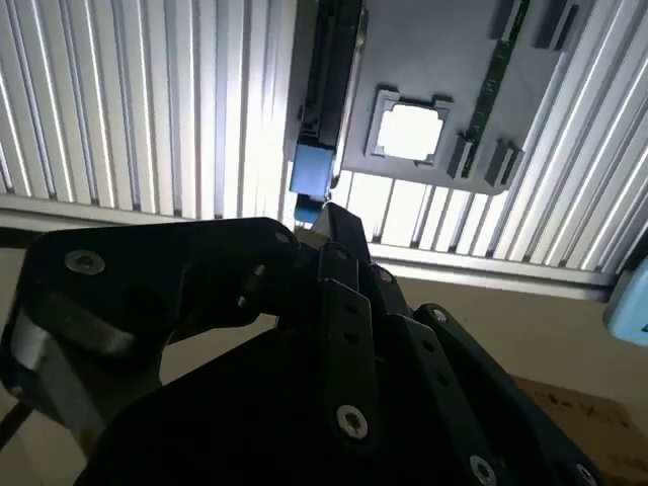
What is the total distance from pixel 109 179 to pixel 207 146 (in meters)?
0.103

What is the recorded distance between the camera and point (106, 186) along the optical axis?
14.88 inches

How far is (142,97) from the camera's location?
0.337 meters

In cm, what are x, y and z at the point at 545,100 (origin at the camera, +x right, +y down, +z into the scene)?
(18.8, -12.0, 33.6)

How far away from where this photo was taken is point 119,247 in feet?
0.265

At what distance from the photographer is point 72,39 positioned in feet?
1.049

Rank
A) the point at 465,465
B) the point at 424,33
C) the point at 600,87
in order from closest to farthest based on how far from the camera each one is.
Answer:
1. the point at 465,465
2. the point at 424,33
3. the point at 600,87

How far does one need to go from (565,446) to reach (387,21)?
0.997 ft

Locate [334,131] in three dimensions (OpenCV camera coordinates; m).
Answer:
(0.006, -0.055, 0.199)

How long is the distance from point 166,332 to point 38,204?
0.408 meters

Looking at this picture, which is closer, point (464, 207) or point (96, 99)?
point (96, 99)

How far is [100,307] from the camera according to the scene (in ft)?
0.218

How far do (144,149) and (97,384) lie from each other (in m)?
0.337

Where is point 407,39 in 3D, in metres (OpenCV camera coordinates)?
(0.065, -0.157, 0.308)

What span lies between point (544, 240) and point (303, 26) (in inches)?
12.02

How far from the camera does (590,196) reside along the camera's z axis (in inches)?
14.90

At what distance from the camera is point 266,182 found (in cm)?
37.5

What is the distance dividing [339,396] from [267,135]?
31.4 cm

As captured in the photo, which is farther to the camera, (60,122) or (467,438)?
(60,122)

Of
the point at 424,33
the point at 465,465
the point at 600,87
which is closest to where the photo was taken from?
the point at 465,465

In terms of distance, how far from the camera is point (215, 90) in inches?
13.15

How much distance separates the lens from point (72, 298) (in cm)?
6.5
